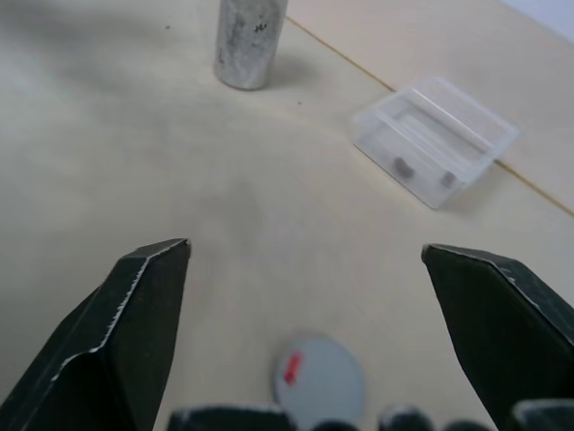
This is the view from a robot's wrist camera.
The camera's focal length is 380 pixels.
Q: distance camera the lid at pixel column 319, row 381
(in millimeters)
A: 200 millimeters
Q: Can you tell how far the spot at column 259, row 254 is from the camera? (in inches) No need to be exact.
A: 9 inches
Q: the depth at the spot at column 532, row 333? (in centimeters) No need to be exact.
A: 6 centimeters
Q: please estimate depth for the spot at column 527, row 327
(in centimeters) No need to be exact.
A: 7 centimeters
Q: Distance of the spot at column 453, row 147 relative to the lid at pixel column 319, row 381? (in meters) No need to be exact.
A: 0.24 meters
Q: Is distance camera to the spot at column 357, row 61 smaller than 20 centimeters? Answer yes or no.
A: no
